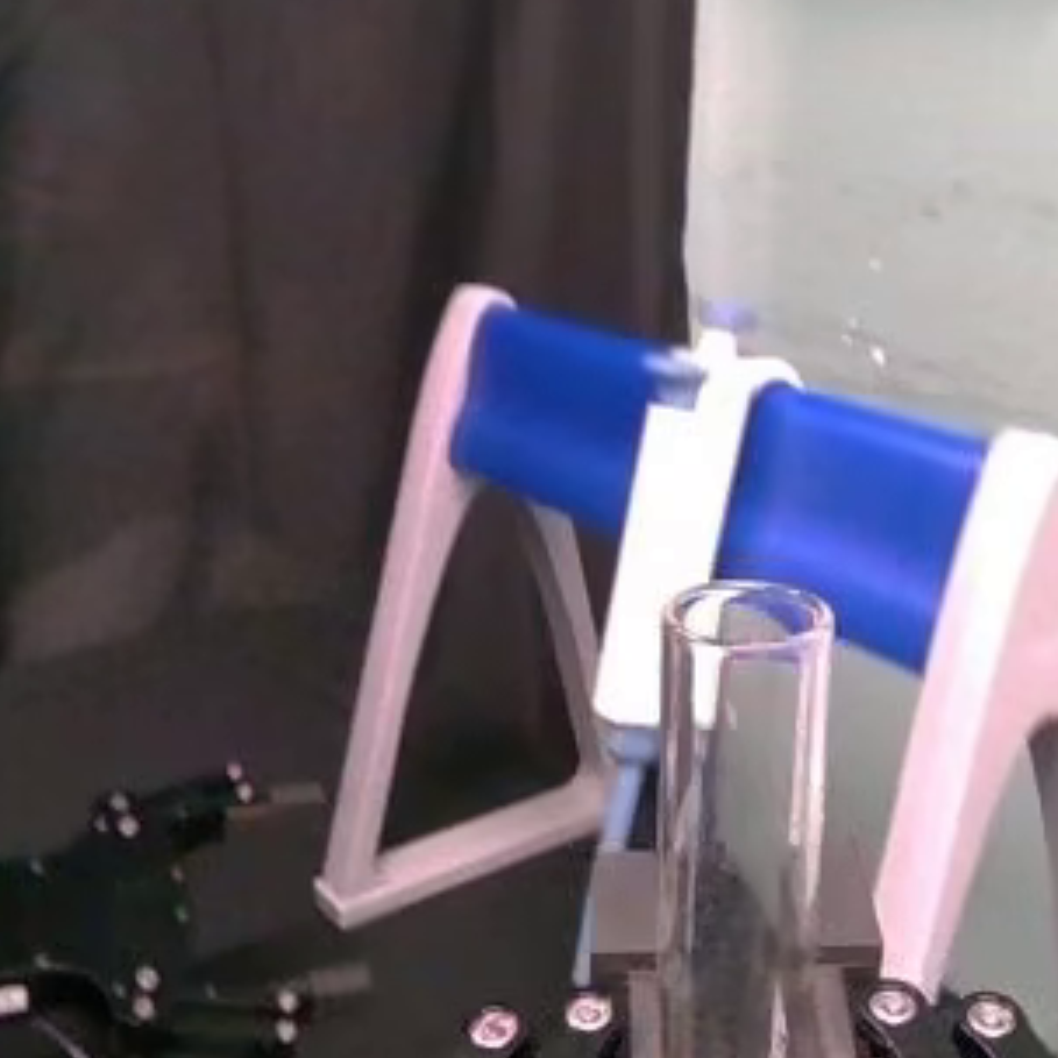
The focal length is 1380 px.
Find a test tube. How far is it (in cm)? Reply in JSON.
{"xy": [745, 644], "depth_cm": 13.3}
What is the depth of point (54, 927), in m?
0.418
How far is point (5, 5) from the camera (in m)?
0.738
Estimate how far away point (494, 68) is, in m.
0.890
